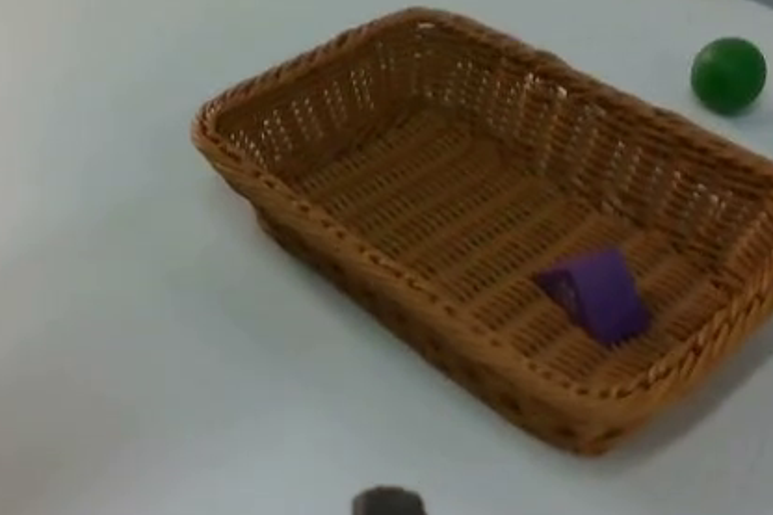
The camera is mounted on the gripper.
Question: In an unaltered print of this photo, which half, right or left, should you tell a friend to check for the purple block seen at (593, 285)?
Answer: right

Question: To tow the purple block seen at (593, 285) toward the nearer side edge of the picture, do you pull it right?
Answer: yes

